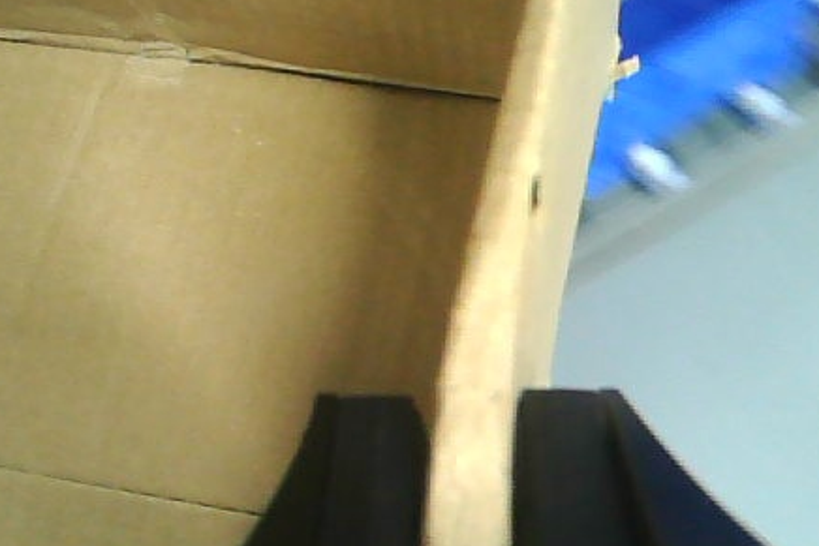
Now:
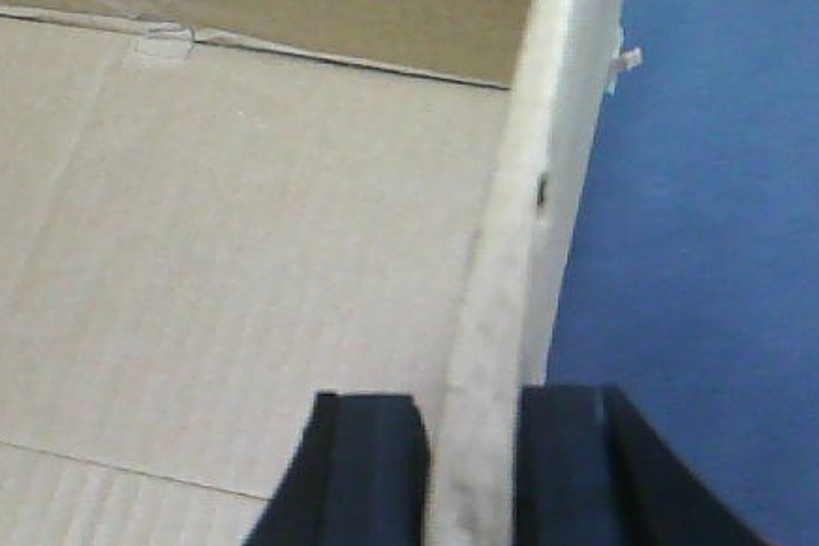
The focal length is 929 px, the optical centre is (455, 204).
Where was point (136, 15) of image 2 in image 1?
[130, 36]
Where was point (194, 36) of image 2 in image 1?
[189, 55]
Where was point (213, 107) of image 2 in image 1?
[211, 125]
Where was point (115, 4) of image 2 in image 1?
[109, 24]
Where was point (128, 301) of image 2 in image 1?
[132, 322]
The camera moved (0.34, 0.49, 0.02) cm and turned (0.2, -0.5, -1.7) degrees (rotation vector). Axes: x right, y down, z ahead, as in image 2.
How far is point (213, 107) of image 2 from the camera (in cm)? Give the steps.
In image 1: (211, 125)
Lens distortion: small
Corrected for the turn = (211, 125) rotated by (-0.2, 0.5, 1.7) degrees = (222, 121)
Parallax in y = 121 − 107 = 14 px
Pixels from centre = 121 − 204 = -83 px
Depth = (focal length × move down − pixels from centre × move ahead) / parallax = (929 × 0.49 − (-83) × 0.02) / 14 = (455.21 − (-1.66)) / 14 = 456.87 / 14 = 32.6 cm
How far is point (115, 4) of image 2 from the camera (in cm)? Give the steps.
In image 1: (109, 24)
Lens distortion: small
Corrected for the turn = (109, 24) rotated by (-0.2, 0.5, 1.7) degrees = (124, 18)
Parallax in y = 18 − 4 = 14 px
Pixels from centre = 18 − 204 = -186 px
Depth = (focal length × move down − pixels from centre × move ahead) / parallax = (929 × 0.49 − (-186) × 0.02) / 14 = (455.21 − (-3.72)) / 14 = 458.93 / 14 = 32.8 cm
